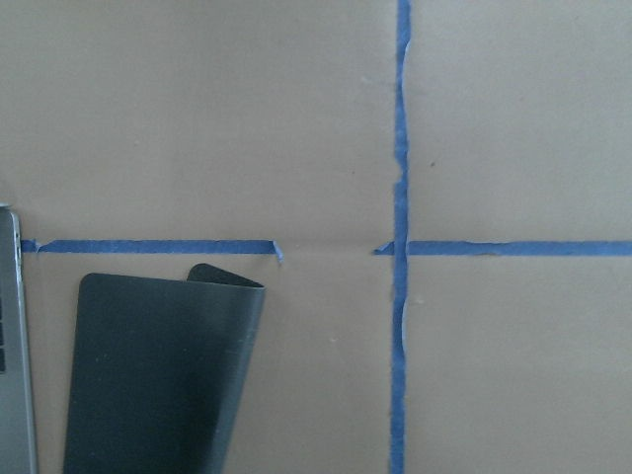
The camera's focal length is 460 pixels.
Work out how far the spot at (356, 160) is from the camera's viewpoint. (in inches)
12.6 in

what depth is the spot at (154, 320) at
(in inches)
12.8 in

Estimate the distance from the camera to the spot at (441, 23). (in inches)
12.5 in

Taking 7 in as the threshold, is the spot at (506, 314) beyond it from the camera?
yes

